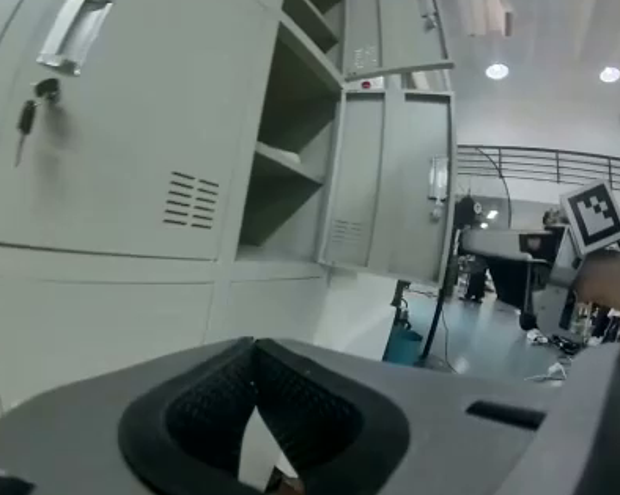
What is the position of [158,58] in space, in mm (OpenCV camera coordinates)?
(-153, -204, 173)

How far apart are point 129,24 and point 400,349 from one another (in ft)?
4.948

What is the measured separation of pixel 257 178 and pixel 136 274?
532 millimetres

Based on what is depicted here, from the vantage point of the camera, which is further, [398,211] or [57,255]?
[398,211]

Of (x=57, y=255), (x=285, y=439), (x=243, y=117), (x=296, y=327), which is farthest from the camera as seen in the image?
(x=296, y=327)

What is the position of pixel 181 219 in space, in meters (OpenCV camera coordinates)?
(-0.145, -0.031, 0.243)

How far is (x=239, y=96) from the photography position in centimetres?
27.6

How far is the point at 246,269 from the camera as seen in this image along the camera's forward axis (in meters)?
0.347

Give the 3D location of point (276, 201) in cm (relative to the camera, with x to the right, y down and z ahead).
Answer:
(-9.5, -13.1, 67.0)

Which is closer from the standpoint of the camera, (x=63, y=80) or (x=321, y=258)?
(x=63, y=80)

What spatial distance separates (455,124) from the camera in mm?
457

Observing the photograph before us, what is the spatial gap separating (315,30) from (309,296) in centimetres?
71.7

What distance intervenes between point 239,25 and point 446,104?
45.5 centimetres

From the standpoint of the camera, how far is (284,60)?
417 millimetres

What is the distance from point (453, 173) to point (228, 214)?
451 millimetres

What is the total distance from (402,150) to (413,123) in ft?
0.224

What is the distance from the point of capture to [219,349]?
0.304 feet

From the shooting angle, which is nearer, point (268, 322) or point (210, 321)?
point (210, 321)

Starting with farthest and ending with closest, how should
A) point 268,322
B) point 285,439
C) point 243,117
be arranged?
point 268,322 > point 243,117 > point 285,439

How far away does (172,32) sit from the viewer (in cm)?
17.5

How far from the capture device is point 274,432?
0.094 m

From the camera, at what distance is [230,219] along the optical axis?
0.997ft

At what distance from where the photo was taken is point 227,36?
0.235 m
